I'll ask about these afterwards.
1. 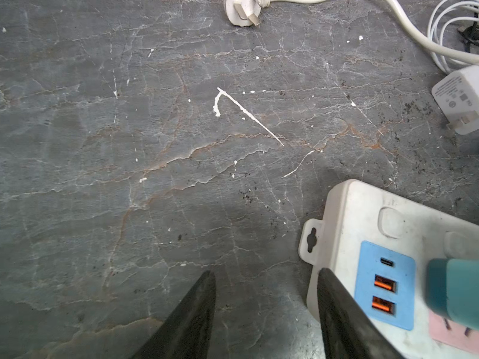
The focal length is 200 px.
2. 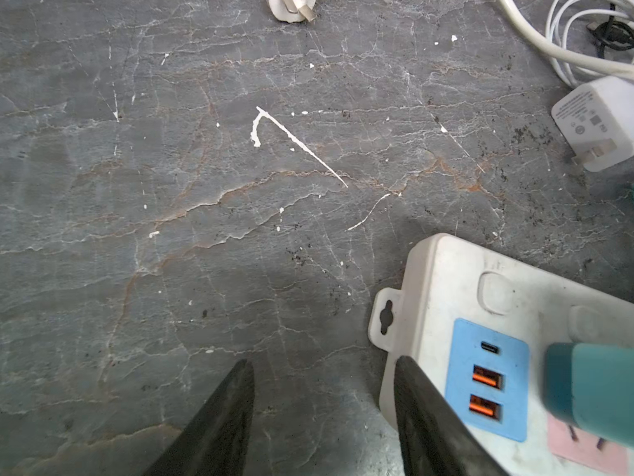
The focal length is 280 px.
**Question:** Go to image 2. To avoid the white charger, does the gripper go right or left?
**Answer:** left

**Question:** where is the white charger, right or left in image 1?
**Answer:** right

